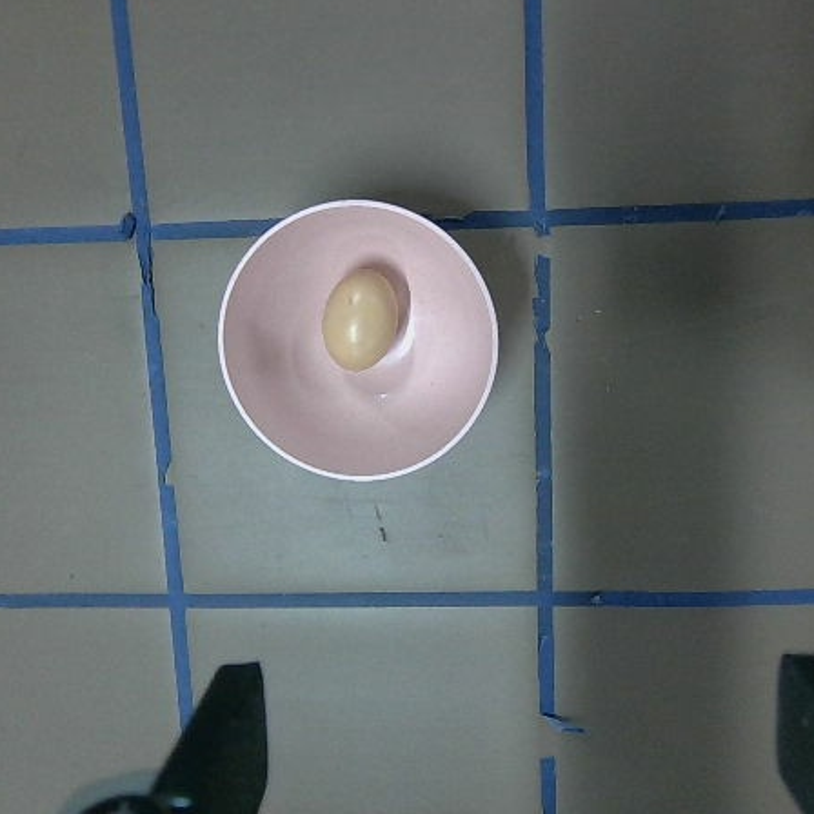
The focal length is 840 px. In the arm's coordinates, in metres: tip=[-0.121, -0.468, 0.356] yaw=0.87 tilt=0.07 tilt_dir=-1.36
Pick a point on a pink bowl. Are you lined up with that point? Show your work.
Pink bowl: at (369, 424)
Spot straight below the gripper: (495, 380)
Offset right in the image ≈ -0.075 m
Offset up in the image ≈ -0.023 m
Image right, in the arm's axes = (cos(yaw), sin(yaw)) = (cos(0.87), sin(0.87)) = (0.645, 0.764)
Image up, in the arm's axes = (-sin(yaw), cos(yaw)) = (-0.764, 0.645)
Move = offset right × image right + offset up × image up = -0.075 × (0.645, 0.764) + (-0.023) × (-0.764, 0.645) = (-0.031, -0.072) m
Target = tip + move = (-0.121, -0.468) + (-0.031, -0.072) = (-0.152, -0.540) m
Length of the move = √((-0.031)² + (-0.072)²) = 0.078 m
Lined up (within 0.02 m)? 0.078 ≥ 0.02, so no
